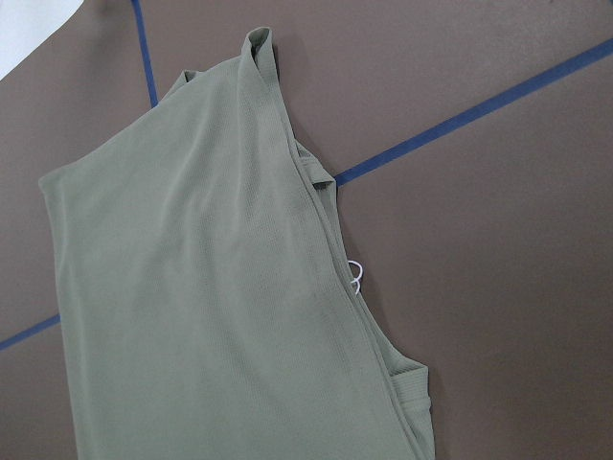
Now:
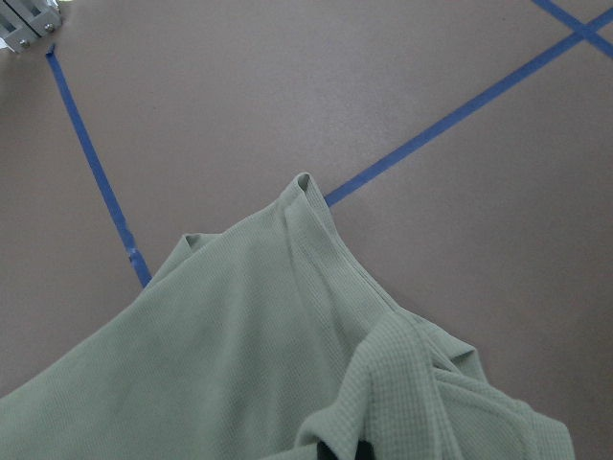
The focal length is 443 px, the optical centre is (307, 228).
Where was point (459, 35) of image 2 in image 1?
[493, 19]
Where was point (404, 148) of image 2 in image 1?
[398, 148]
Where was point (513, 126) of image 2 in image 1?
[510, 143]
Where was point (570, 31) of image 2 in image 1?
out of view
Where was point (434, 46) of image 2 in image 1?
[462, 30]
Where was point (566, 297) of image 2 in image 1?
[492, 333]
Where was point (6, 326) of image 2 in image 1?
[91, 241]
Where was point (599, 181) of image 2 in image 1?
[573, 225]
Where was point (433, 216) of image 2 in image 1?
[402, 224]
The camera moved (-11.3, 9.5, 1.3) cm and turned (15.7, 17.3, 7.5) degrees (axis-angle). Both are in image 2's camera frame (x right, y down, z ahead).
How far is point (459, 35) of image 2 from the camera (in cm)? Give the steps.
Same point in image 1: (493, 19)
Lens distortion: small
Without the rotation = (493, 19) rotated by (-15.7, -17.3, -7.5) degrees = (323, 151)
Parallax in x = 323 - 459 = -136 px
Pixels from centre = 323 - 307 = 16 px
Depth = (focal length · move right - pixels from centre · move ahead) / parallax = (443 · (-11.3) - 16 · 1.3) / (-136) = (-5005.9 - 20.8) / (-136) = -5026.7 / (-136) = 37.0 cm
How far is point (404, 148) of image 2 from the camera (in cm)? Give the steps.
Same point in image 1: (398, 148)
Lens distortion: small
Without the rotation = (398, 148) rotated by (-15.7, -17.3, -7.5) degrees = (259, 269)
Parallax in x = 259 - 404 = -145 px
Pixels from centre = 259 - 307 = -48 px
Depth = (focal length · move right - pixels from centre · move ahead) / parallax = (443 · (-11.3) - (-48) · 1.3) / (-145) = (-5005.9 - (-62.4)) / (-145) = -4943.5 / (-145) = 34.1 cm
